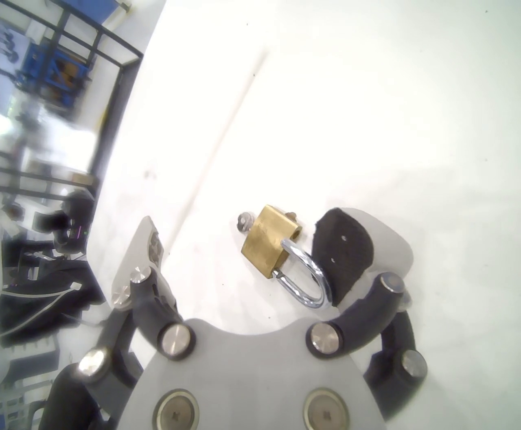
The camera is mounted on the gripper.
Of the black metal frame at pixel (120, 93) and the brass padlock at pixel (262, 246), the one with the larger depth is the black metal frame.
